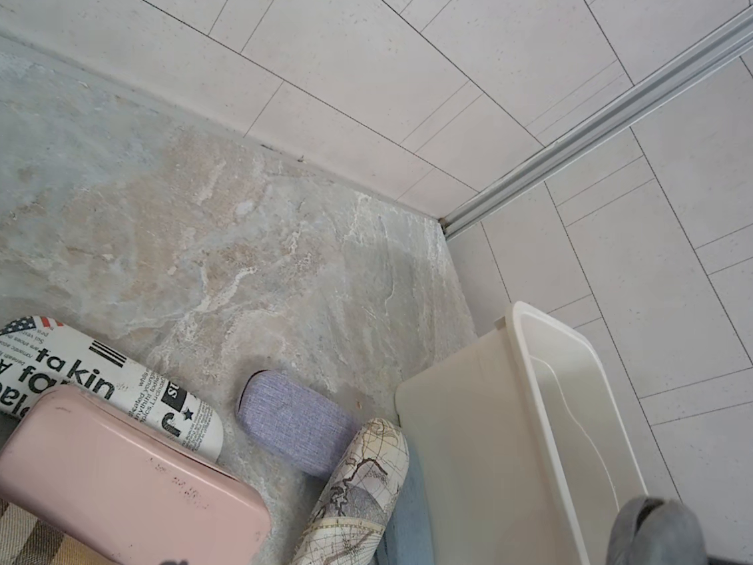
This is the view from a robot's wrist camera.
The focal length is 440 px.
Input: What's the physical length of the pink case seen at [88, 470] in inches? Answer in JSON.
Output: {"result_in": 6.3}
Input: Depth to the pink case seen at [88, 470], please. In inches, please. Answer in JSON.
Output: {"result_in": 9.8}
Input: What's the distance between the lavender fabric case seen at [288, 416] and the pink case seen at [88, 470] in inches? Answer in JSON.
Output: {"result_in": 6.4}
Input: The lavender fabric case seen at [288, 416] is how far from the camera in inches? Answer in JSON.
Output: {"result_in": 14.8}
